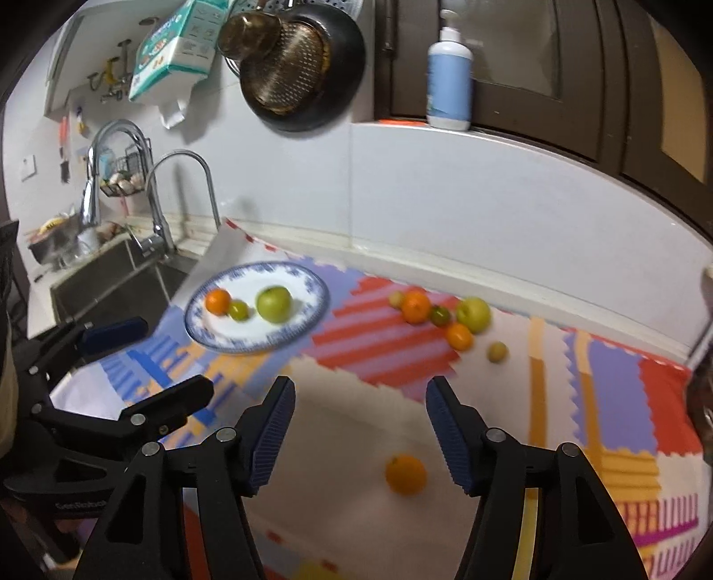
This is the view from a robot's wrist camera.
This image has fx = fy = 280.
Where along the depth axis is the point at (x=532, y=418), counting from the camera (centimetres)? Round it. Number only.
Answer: 24
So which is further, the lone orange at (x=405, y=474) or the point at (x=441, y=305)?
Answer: point at (x=441, y=305)
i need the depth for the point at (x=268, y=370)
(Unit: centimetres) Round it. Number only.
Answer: 30
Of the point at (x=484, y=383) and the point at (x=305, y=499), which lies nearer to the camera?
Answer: point at (x=305, y=499)
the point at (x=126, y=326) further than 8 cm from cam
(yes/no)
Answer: yes
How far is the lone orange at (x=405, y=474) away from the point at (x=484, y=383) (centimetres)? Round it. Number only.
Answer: 15
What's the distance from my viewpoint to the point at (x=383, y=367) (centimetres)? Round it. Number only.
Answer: 31
